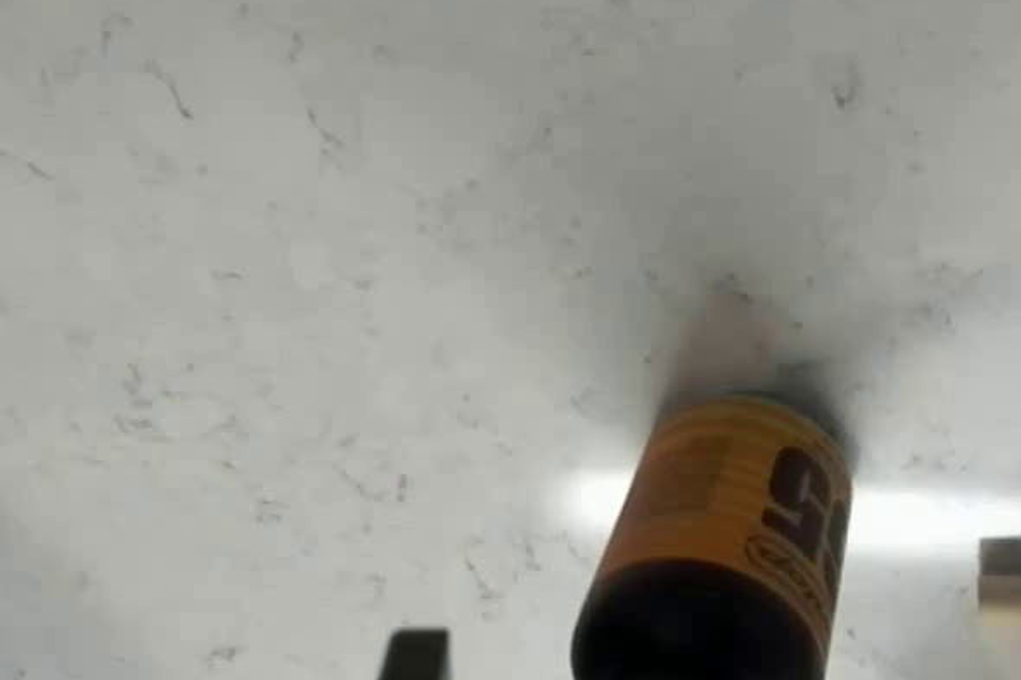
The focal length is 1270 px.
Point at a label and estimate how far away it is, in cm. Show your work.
Position in the image: (736, 500)
Edge pixels: (634, 477), (843, 539)
Size in pixels = sqrt((843 - 634)**2 + (539 - 477)**2) = 218 px
Physical size ~ 4.5 cm
Depth = focal length * physical size / size in pixels = 1270 * 4.5 / 218 = 26.2 cm
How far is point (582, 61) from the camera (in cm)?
25.0
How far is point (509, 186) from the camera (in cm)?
27.1
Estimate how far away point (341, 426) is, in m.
0.326
